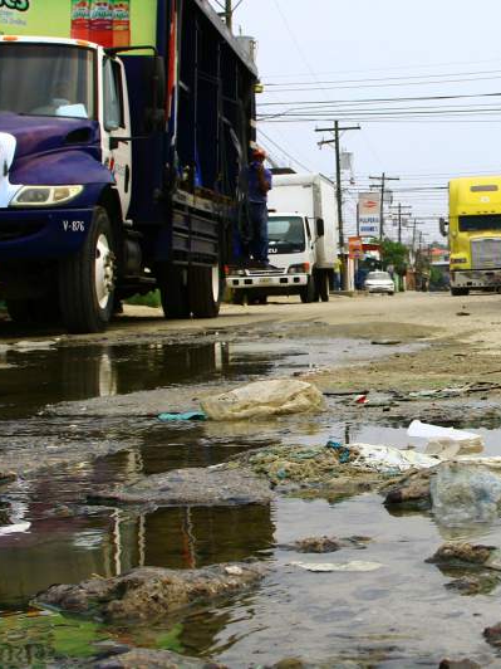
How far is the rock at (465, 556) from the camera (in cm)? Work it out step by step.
Edges: (426, 561), (496, 547)
Real span ~ 14.3 cm
Span in pixels = sqrt((496 - 426)**2 + (561 - 547)**2) = 71 px
Focal length ~ 1200 px
Depth = focal length * real span / span in pixels = 1200 * 14.3 / 71 = 241.7 cm
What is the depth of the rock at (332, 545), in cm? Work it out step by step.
Edges: (285, 545), (367, 545)
Real span ~ 17.5 cm
Span in pixels = 367 - 285 = 82 px
Depth = focal length * real span / span in pixels = 1200 * 17.5 / 82 = 256.1 cm
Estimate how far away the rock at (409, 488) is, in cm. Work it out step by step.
Edges: (383, 492), (430, 492)
Real span ~ 12.2 cm
Span in pixels = 430 - 383 = 47 px
Depth = focal length * real span / span in pixels = 1200 * 12.2 / 47 = 311.5 cm
